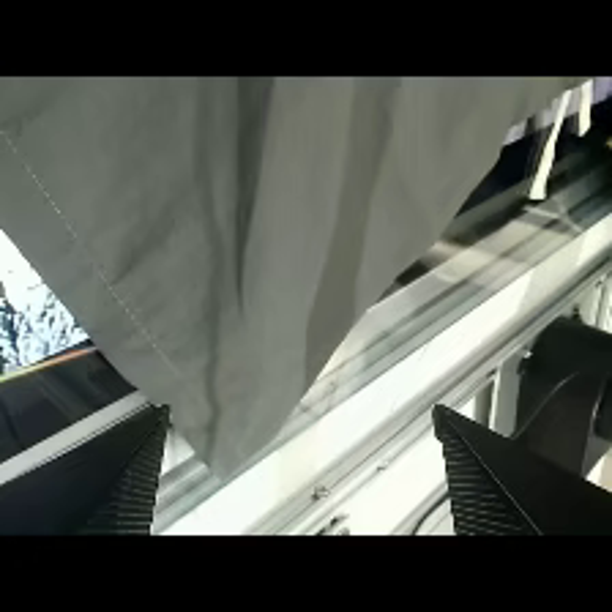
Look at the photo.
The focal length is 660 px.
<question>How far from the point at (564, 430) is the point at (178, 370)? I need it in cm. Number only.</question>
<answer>31.8</answer>
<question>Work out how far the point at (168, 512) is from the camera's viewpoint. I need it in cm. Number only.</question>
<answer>32.5</answer>
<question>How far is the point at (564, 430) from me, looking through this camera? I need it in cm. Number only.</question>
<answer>48.6</answer>
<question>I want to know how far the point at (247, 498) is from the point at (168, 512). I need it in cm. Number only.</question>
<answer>5.2</answer>
